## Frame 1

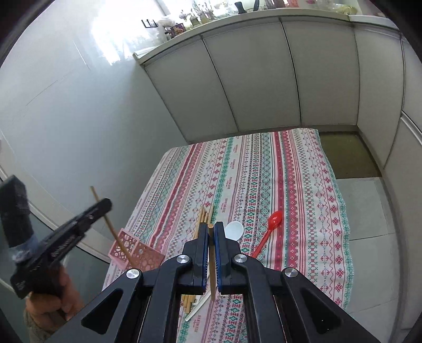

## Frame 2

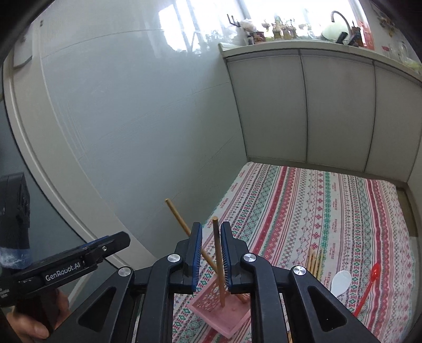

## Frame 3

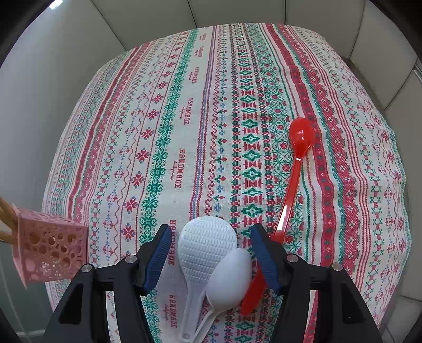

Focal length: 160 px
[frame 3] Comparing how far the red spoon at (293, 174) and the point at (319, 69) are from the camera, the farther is the point at (319, 69).
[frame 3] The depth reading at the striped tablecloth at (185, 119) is 0.170 m.
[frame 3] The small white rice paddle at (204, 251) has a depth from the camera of 0.120 m.
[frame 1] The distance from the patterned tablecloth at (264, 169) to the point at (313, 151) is 0.164 m.
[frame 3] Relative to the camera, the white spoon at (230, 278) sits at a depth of 0.105 m.
